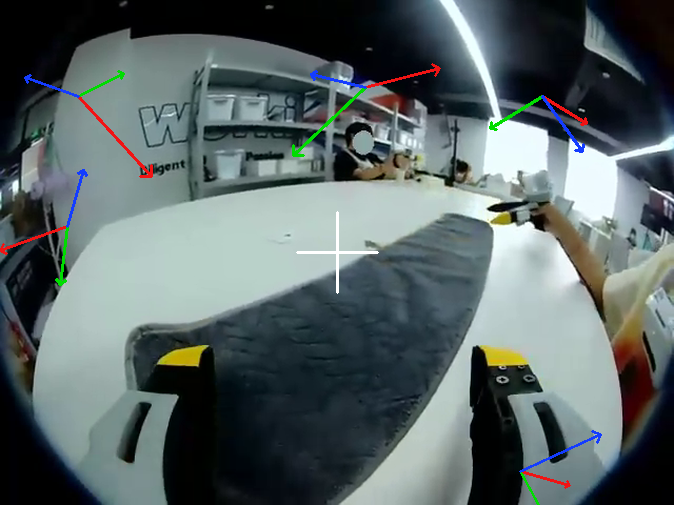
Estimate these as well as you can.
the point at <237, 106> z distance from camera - 5.1 feet
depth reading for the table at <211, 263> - 0.9 feet
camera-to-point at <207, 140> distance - 6.2 feet
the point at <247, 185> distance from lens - 8.0 feet
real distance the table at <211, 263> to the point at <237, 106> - 6.6 feet
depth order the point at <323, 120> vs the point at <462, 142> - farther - the point at <462, 142>
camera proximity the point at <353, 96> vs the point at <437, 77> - the point at <353, 96>
